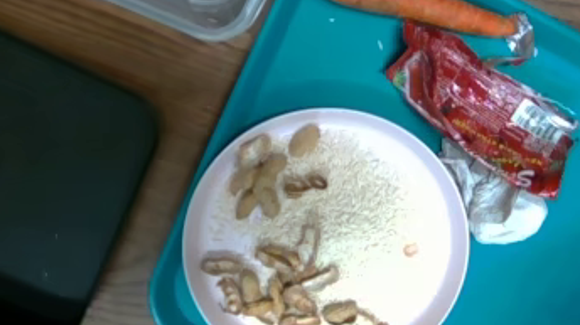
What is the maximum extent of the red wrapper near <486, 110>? 0.123 m
